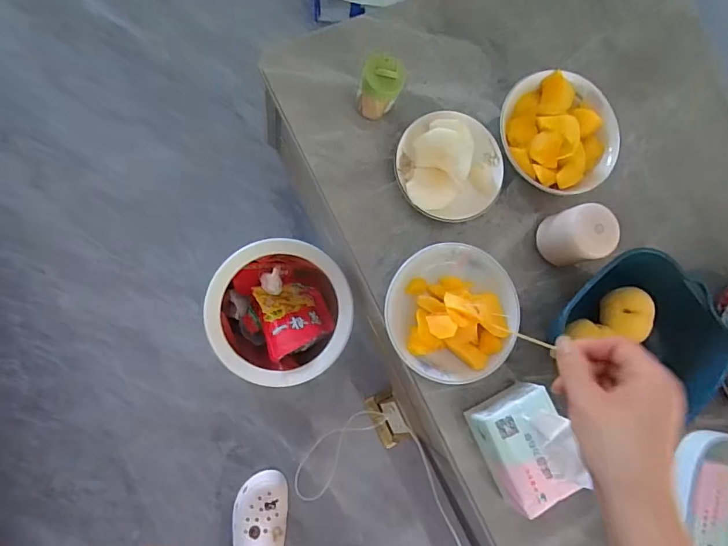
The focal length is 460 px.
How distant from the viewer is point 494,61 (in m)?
0.664

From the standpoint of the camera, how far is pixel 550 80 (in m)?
0.625

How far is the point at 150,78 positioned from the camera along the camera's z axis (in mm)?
1027

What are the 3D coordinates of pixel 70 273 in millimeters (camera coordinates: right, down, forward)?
(-631, 1, 979)

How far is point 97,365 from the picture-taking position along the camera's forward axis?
0.969 meters

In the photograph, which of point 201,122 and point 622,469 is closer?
point 622,469

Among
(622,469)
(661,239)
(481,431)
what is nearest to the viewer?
(622,469)

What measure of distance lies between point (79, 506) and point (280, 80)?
92.2cm

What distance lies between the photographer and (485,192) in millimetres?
622

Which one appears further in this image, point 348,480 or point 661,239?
point 348,480

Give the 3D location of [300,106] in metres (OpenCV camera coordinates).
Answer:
(-0.085, -0.225, 0.614)

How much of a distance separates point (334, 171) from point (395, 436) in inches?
25.72

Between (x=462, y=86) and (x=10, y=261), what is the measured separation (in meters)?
0.970

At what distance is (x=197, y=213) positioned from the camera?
1.034 m

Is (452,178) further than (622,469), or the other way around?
(452,178)

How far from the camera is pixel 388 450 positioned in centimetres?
102.0

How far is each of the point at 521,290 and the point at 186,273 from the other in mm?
721

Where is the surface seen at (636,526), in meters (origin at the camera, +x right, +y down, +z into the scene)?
(0.167, 0.156, 0.280)

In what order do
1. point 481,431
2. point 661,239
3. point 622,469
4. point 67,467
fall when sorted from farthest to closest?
point 67,467 > point 661,239 > point 481,431 > point 622,469

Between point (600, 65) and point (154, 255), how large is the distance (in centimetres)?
91.9

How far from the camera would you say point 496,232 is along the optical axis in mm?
645

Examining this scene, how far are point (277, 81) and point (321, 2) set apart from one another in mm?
581

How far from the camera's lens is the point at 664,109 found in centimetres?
68.4
